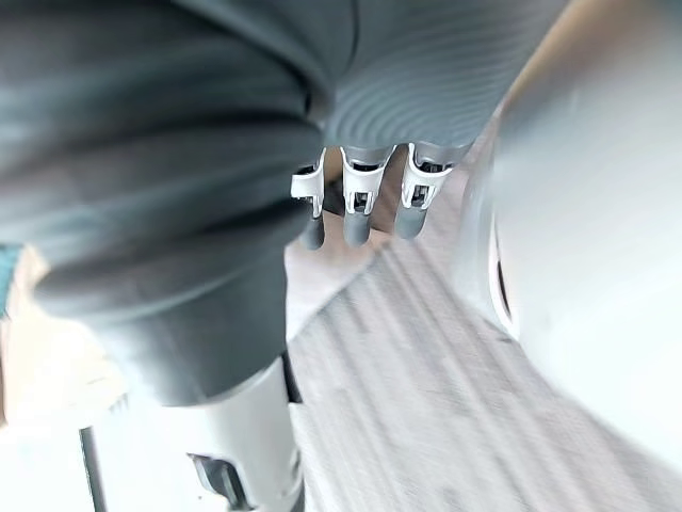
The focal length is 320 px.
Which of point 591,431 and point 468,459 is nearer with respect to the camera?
point 591,431

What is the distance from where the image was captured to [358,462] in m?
0.733

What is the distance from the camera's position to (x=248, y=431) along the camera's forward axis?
6.6 cm

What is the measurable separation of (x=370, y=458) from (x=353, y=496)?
10.6 centimetres

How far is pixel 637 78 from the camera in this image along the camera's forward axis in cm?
9.4

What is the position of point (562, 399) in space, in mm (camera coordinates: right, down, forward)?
(368, 208, 518)

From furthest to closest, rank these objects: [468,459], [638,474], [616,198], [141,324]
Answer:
[468,459]
[638,474]
[616,198]
[141,324]

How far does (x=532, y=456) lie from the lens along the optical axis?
0.540 meters

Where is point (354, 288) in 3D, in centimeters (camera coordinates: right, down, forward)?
(5.3, 4.5, 76.4)

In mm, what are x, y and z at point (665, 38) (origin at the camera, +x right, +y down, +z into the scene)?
(93, -65, 87)

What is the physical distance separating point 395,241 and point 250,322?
668 millimetres

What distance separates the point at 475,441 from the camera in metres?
0.596

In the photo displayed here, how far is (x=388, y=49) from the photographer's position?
63 mm

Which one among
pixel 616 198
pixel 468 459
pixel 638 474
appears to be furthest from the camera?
pixel 468 459

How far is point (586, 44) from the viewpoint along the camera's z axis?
0.106 m

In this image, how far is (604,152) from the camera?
0.105m

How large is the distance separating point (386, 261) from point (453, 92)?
0.647 meters

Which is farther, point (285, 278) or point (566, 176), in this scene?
point (566, 176)

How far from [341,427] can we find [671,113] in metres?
0.797

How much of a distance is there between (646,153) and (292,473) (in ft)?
0.439

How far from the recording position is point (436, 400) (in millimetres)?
641

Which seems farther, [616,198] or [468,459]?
[468,459]

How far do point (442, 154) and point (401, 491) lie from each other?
29.64 inches
